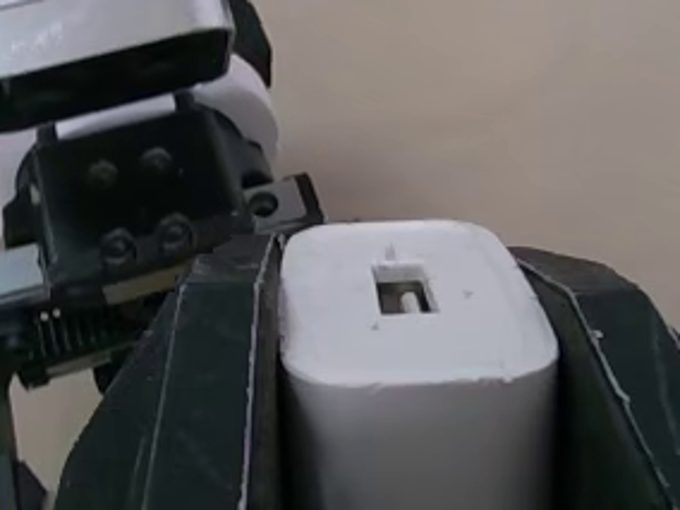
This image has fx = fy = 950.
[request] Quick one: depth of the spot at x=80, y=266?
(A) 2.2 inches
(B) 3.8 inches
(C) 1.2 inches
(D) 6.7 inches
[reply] (D) 6.7 inches
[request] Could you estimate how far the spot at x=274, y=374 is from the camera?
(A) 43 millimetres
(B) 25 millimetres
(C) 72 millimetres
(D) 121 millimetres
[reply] (C) 72 millimetres
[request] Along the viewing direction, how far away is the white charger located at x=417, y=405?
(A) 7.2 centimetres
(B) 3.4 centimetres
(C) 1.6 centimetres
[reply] (A) 7.2 centimetres
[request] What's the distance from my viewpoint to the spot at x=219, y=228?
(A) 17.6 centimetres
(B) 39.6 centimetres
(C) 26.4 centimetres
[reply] (A) 17.6 centimetres
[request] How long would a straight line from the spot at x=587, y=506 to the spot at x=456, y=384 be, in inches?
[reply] 0.5 inches.
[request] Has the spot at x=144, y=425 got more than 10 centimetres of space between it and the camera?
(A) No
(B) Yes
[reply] (A) No
